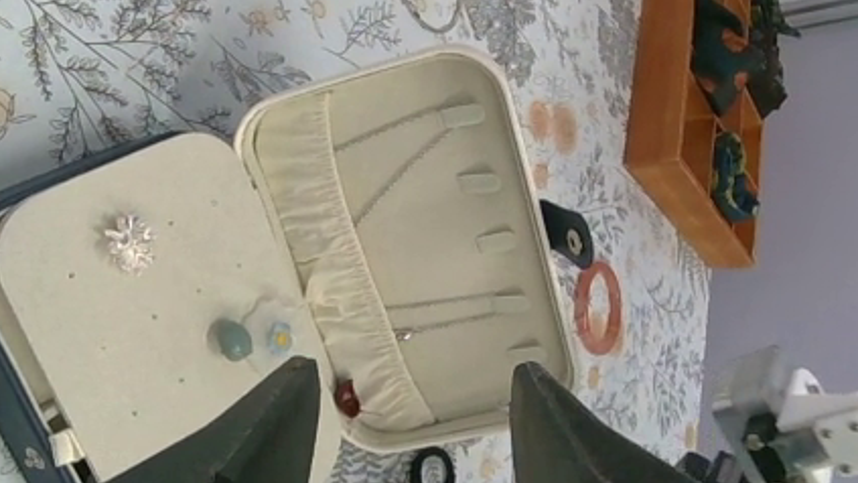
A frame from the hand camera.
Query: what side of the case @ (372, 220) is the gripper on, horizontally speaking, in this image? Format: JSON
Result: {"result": "right"}
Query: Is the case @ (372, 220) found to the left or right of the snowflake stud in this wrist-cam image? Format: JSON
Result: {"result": "right"}
